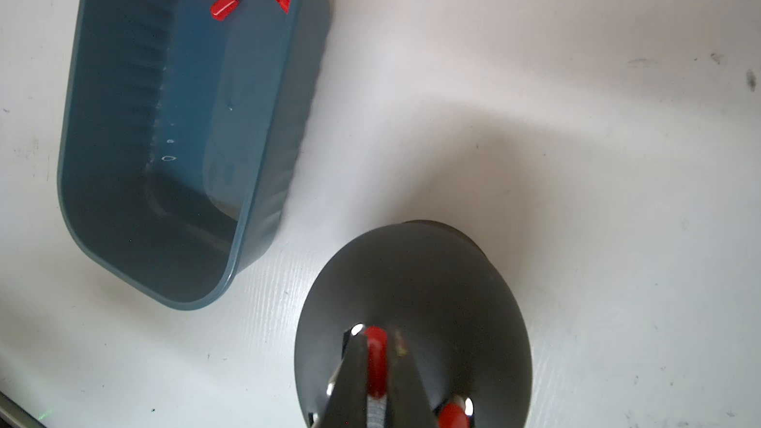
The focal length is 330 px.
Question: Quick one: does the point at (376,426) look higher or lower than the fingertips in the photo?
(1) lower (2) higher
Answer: (1)

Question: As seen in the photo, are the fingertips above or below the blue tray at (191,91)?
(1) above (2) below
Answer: (2)

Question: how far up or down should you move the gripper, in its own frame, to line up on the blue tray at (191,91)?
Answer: Up: 1.7 cm

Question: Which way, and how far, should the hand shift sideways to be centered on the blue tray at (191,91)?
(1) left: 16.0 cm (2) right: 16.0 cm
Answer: (1)

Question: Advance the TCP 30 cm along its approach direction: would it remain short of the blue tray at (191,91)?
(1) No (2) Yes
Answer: (1)

